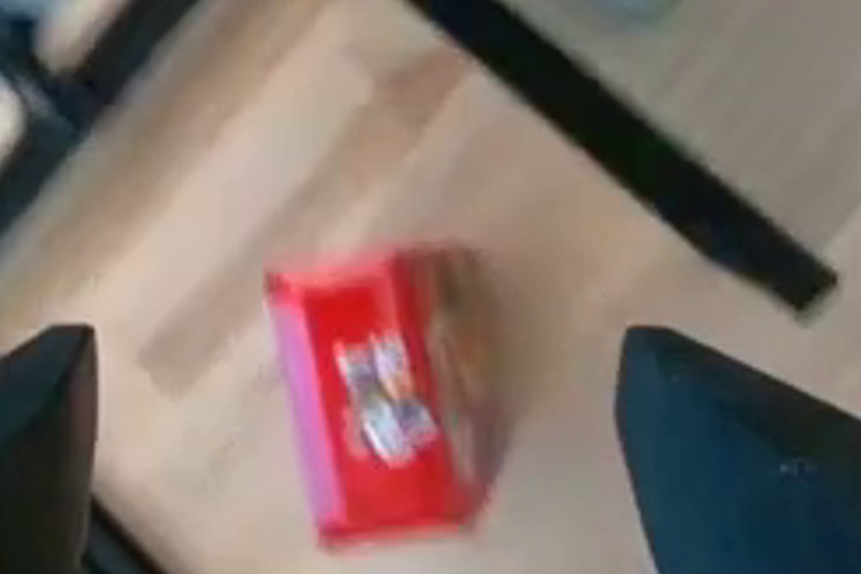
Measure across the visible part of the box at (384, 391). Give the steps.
Real size ≈ 6.8 cm
Edges: (366, 262), (405, 532)
Size in pixels = √((405 - 366)² + (532 - 262)²) = 273 px
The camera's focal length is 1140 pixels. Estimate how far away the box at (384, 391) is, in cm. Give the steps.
Distance from the camera = focal length × real size / size in pixels = 1140 × 6.8 / 273 = 28.4 cm
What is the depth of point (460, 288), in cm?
35.6
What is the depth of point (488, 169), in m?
0.402
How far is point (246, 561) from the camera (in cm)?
42.6
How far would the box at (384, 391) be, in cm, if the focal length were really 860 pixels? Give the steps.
Distance from the camera = focal length × real size / size in pixels = 860 × 6.8 / 273 = 21.4 cm
